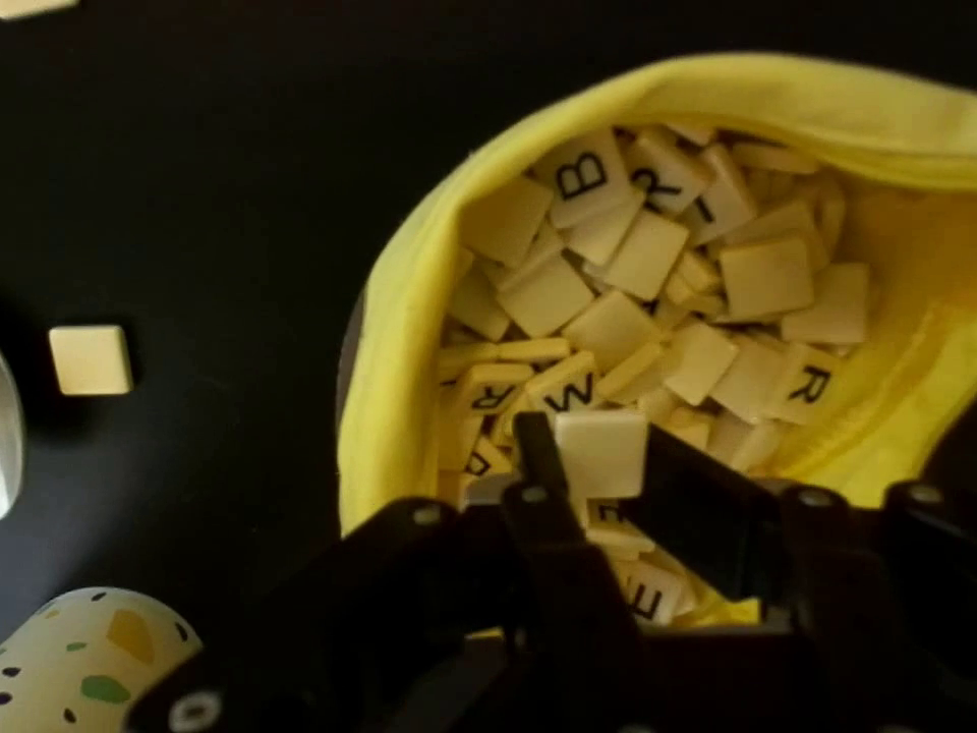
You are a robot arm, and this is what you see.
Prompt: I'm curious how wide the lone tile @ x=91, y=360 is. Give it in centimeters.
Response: 2.0

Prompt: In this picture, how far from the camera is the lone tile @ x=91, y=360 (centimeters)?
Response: 20.0

